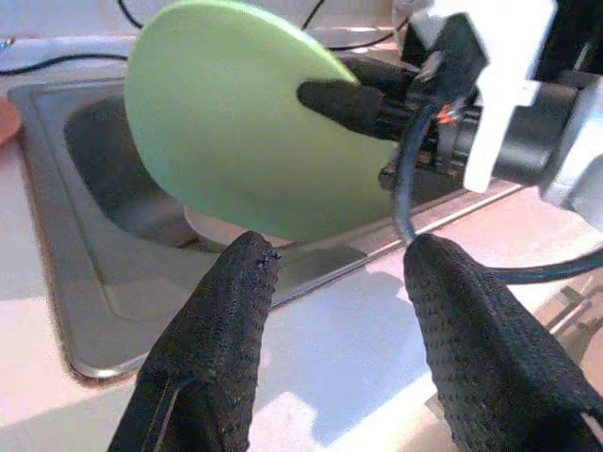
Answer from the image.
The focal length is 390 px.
the green plate at <235, 131> depth (from camera) - 268 mm.
point <71, 131> distance from lens - 374 mm.
point <490, 147> camera distance - 168 mm.
